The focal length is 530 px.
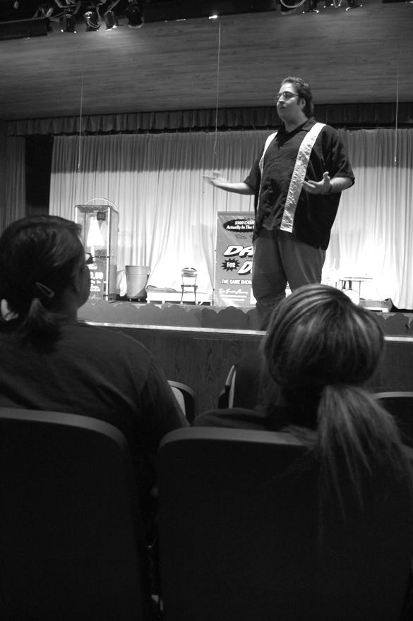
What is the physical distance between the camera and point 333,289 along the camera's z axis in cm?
84

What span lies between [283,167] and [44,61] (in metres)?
5.18

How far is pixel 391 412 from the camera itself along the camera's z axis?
3.54 ft

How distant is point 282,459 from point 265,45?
592 centimetres

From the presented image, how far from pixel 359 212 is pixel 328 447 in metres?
8.10

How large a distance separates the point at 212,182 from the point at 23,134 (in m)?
7.25

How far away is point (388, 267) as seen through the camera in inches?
317

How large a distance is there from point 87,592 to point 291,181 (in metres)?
1.84

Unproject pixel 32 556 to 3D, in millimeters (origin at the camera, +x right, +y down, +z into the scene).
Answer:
(-259, 365, 791)

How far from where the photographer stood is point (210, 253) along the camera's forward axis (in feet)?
28.7

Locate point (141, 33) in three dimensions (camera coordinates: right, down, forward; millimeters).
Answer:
(-674, -2877, 5535)

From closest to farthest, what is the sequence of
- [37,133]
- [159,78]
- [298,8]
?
1. [298,8]
2. [159,78]
3. [37,133]

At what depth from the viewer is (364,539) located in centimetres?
69

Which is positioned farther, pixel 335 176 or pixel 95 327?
pixel 335 176

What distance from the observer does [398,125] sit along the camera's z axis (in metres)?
7.58

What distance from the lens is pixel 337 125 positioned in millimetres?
7789

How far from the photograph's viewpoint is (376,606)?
0.72 metres

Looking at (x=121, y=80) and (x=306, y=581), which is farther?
(x=121, y=80)

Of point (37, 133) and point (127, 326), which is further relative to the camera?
point (37, 133)

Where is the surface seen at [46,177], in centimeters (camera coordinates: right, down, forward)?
(-279, -232, 931)

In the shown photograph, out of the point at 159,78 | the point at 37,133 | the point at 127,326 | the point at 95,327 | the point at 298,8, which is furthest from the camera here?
the point at 37,133

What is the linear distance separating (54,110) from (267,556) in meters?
8.67

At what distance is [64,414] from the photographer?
708 millimetres
